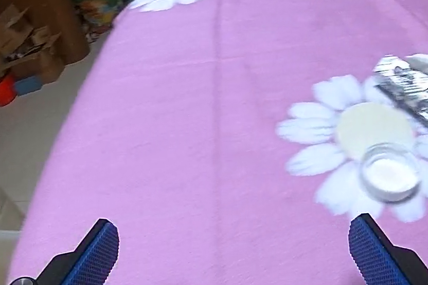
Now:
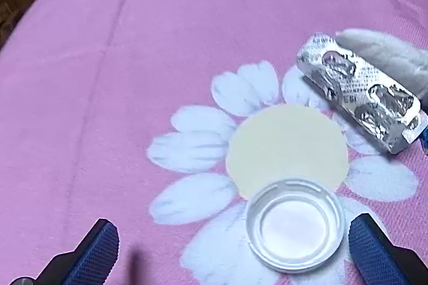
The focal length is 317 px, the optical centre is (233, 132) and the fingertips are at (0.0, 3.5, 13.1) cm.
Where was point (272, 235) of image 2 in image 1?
[376, 178]
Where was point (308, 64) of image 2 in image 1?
[381, 76]
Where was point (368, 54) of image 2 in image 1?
out of view
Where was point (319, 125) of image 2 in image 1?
[392, 115]
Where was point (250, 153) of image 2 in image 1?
[351, 132]
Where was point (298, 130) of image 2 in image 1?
[379, 118]
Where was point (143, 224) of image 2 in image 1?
[283, 176]
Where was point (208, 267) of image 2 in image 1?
[335, 200]
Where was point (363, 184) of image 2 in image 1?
[425, 150]
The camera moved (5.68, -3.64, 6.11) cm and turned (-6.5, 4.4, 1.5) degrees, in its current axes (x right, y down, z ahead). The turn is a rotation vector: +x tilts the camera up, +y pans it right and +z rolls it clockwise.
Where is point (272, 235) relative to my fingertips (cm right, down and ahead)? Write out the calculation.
Match in image 1: (376, 178)
Lens distortion: noticeable, but triangulation still works here
Corrected for the turn = (376, 178) rotated by (6.5, -4.4, -1.5) degrees = (347, 138)
Disparity in y = 138 − 235 = -97 px
Pixels from centre = 138 − 132 = 6 px
Depth = (focal length × move down − pixels from centre × move ahead) ÷ disparity = (317 × (-3.64) − 6 × 6.11) ÷ (-97) = (-1153.88 − 36.66) ÷ (-97) = -1190.54 ÷ (-97) = 12.3 cm
Right of the camera ≈ 1.6 cm
Down from the camera ≈ 4.2 cm
From the fingertips = (right, down, depth) − fingertips = (1.6, 4.2, 12.3) − (0.0, 3.5, 13.1) = (1.6, 0.7, -0.8) cm
Between the fingers? yes
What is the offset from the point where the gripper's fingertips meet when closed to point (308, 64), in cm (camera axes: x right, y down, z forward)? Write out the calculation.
Match in image 1: (381, 76)
Lens distortion: too large to triangulate
Estimated depth ≈ 16.6 cm
Right of the camera ≈ 4.1 cm
Down from the camera ≈ -3.7 cm
From the fingertips = (right, down, depth) − fingertips = (4.1, -3.7, 16.6) − (0.0, 3.5, 13.1) = (4.1, -7.2, 3.5) cm
Between the fingers? no
